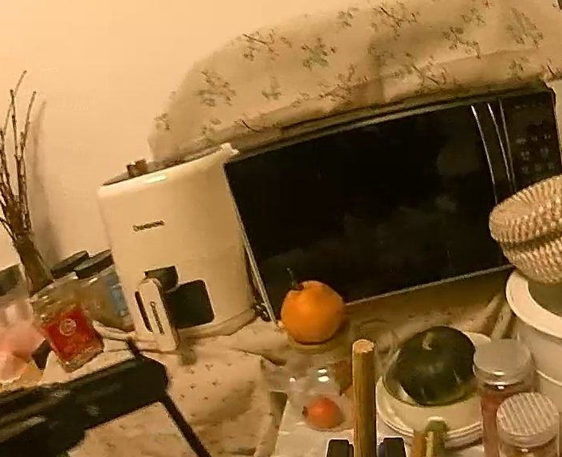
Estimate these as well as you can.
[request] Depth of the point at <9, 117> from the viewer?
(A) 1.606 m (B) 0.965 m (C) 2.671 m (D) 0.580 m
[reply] (B)
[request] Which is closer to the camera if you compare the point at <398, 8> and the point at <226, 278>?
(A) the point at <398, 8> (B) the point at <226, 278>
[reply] (A)
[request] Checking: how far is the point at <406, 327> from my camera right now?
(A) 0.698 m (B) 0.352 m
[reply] (A)
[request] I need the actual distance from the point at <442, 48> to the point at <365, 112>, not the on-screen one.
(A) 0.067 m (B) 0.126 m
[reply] (B)
